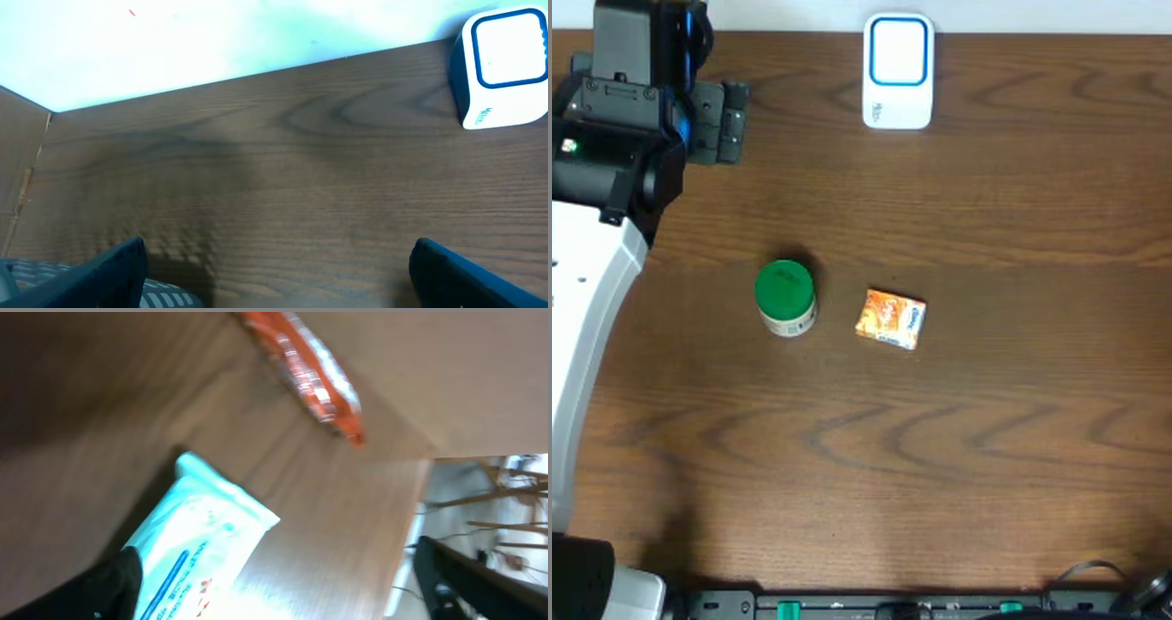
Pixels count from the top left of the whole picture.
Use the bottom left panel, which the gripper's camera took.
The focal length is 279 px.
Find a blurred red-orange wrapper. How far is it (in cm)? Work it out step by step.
Location: (301, 364)
Edge pixels: (289, 384), (331, 353)
Span in the image = √((331 − 289)² + (384 − 353)²) = 52 px
Real span ≈ 4.9 cm
Distance from the camera = focal length × real span / span in the image = 279 × 4.9 / 52 = 26.3 cm
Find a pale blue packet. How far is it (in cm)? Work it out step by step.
Location: (198, 542)
Edge pixels: (142, 522), (233, 581)
Span in the image = √((233 − 142)² + (581 − 522)²) = 108 px
Real span ≈ 8.1 cm
Distance from the camera = focal length × real span / span in the image = 279 × 8.1 / 108 = 20.9 cm
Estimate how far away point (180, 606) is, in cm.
18.4
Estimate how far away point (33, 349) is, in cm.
17.0
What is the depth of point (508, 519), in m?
2.00
